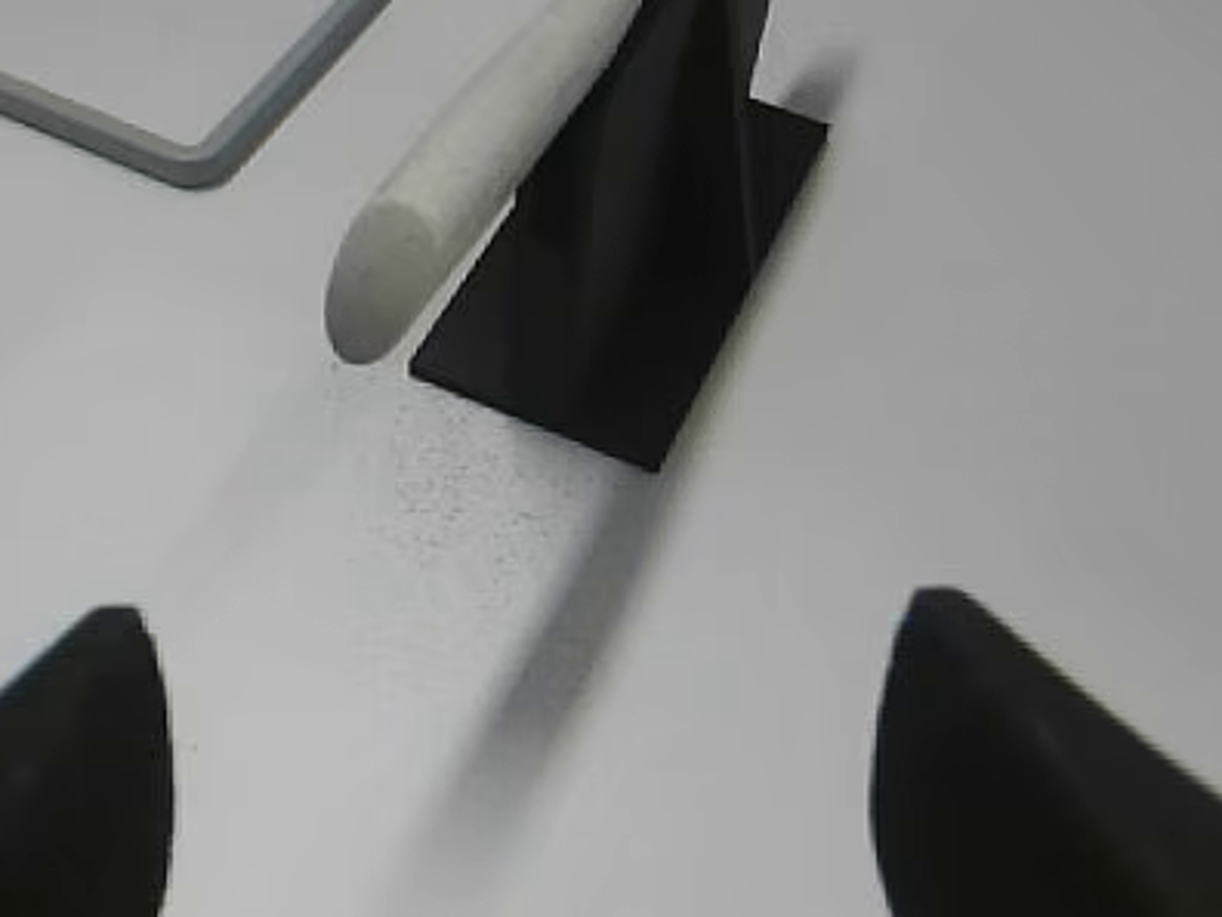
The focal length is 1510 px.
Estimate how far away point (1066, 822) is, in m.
0.086
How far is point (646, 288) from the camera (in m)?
0.445
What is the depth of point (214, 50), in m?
0.504
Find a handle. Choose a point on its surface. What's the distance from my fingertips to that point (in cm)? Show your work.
Where the fingertips would meet: pixel (534, 723), depth ≈ 12.1 cm
Handle: pixel (436, 202), depth ≈ 27.3 cm
Forward = object depth - fingertip depth = 27.3 - 12.1 = 15.2 cm
Right of the fingertips ≈ -1.9 cm
Down from the fingertips ≈ -6.2 cm
Distance = √(forward² + right² + down²) = √(15.2² + (-1.9)² + (-6.2)²) = 16.5 cm
